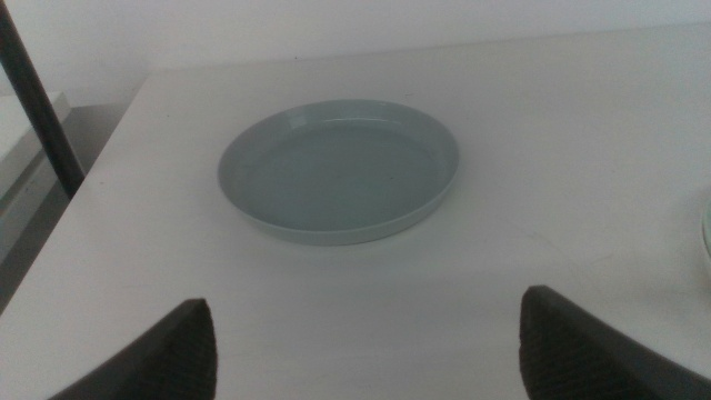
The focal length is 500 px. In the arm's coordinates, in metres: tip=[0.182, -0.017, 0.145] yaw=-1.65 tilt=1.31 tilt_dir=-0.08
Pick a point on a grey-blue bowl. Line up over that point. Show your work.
Grey-blue bowl: pixel (339, 170)
Spot straight below the gripper: below the image
Error right in the image ≈ -0.016 m
Error up in the image ≈ 0.265 m
Image right, in the arm's axes = (cos(yaw), sin(yaw)) = (cos(-1.65), sin(-1.65)) = (-0.079, -0.997)
Image up, in the arm's axes = (-sin(yaw), cos(yaw)) = (0.997, -0.079)
Move = error right × image right + error up × image up = -0.016 × (-0.079, -0.997) + 0.265 × (0.997, -0.079) = (0.265, -0.005) m
Goal = tip + move = (0.182, -0.017) + (0.265, -0.005) = (0.447, -0.022) m
Distance to move = √(0.265² + (-0.005)²) = 0.265 m
Lined up before moving (within 0.02 m)? 0.265 ≥ 0.02, so no
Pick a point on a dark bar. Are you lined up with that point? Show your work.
Dark bar: pixel (18, 67)
Spot straight below the gripper: below the image
Error right in the image ≈ -0.247 m
Error up in the image ≈ 0.279 m
Image right, in the arm's axes = (cos(yaw), sin(yaw)) = (cos(-1.65), sin(-1.65)) = (-0.079, -0.997)
Image up, in the arm's axes = (-sin(yaw), cos(yaw)) = (0.997, -0.079)
Move = error right × image right + error up × image up = -0.247 × (-0.079, -0.997) + 0.279 × (0.997, -0.079) = (0.298, 0.224) m
Goal = tip + move = (0.182, -0.017) + (0.298, 0.224) = (0.480, 0.207) m
Distance to move = √(0.298² + 0.224²) = 0.373 m
Lined up (within 0.02 m)? 0.373 ≥ 0.02, so no
